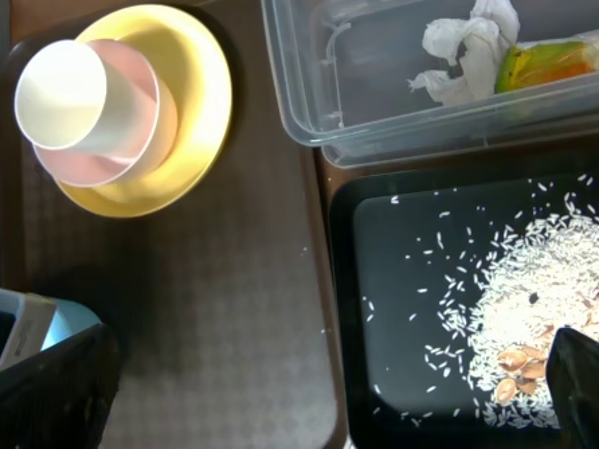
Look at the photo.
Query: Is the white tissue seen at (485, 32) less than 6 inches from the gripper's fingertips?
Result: No
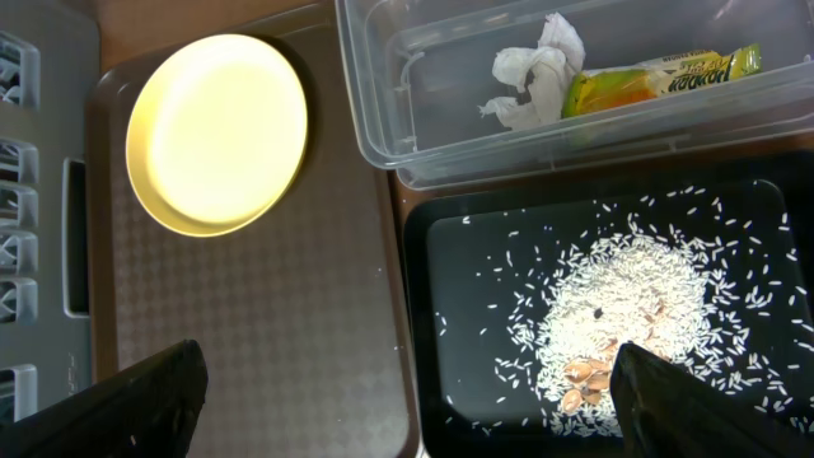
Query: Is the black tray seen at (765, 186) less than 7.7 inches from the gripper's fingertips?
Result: No
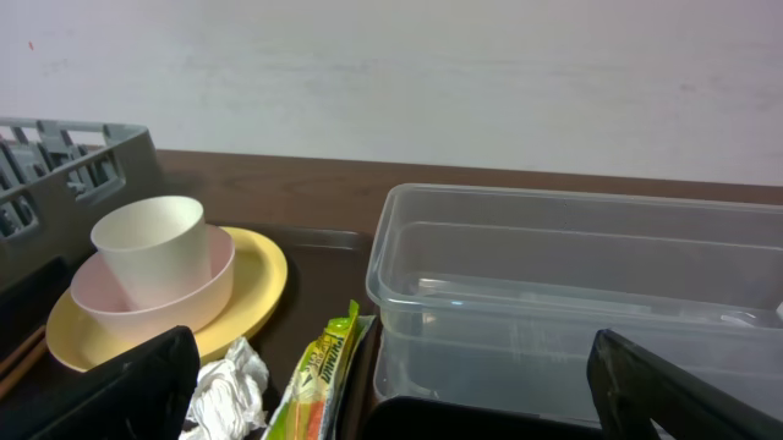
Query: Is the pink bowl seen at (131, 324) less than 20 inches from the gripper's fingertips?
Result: Yes
